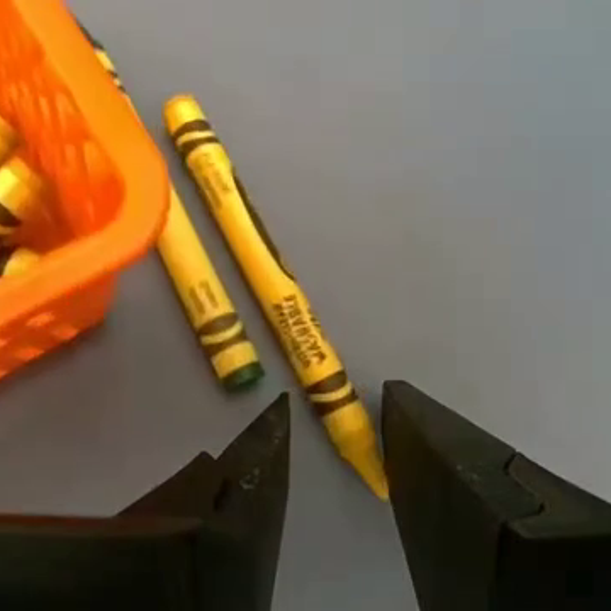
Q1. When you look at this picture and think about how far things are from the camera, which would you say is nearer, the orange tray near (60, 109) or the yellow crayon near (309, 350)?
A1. the orange tray

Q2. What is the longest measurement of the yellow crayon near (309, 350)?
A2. 9.4 centimeters

